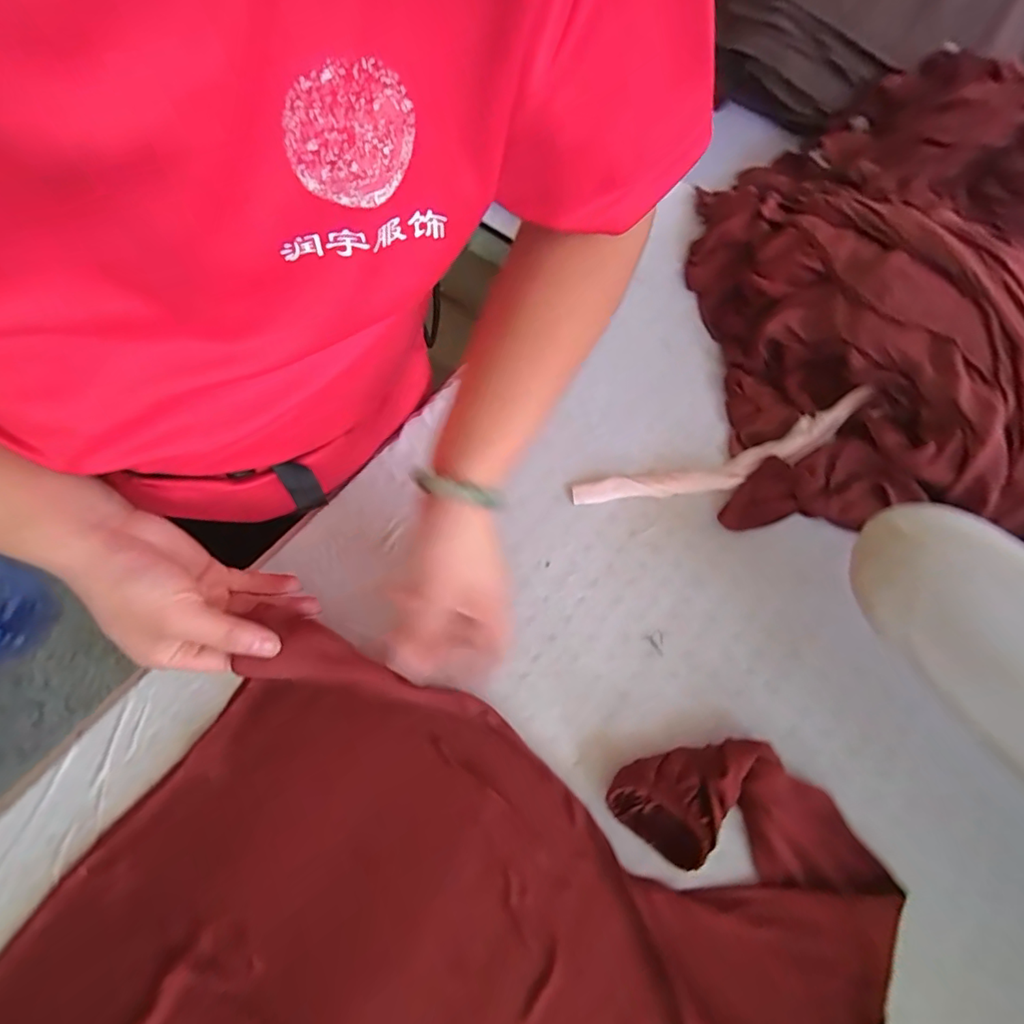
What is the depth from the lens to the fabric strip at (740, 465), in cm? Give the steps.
Edge pixels: (571, 501), (869, 398)
Real size across the line of sight ≈ 30.4 cm
Size in pixels = √((869 − 571)² + (501 − 398)²) = 315 px
Focal length ≈ 510 px
Distance = focal length × real size / size in pixels = 510 × 30.4 / 315 = 49.2 cm
